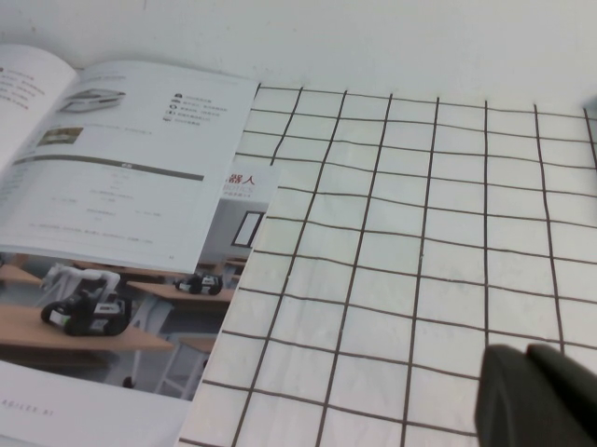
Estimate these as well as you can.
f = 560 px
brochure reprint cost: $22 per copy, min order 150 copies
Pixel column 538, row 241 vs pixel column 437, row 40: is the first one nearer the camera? yes
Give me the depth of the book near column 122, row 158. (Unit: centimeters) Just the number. 51.0
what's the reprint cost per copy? $22 per copy
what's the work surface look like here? It's a white surface marked with a grid of black lines.
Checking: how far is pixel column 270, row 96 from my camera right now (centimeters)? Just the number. 59.9
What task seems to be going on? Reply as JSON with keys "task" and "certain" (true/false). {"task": "possibly handling or viewing printed material with a gripper", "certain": false}
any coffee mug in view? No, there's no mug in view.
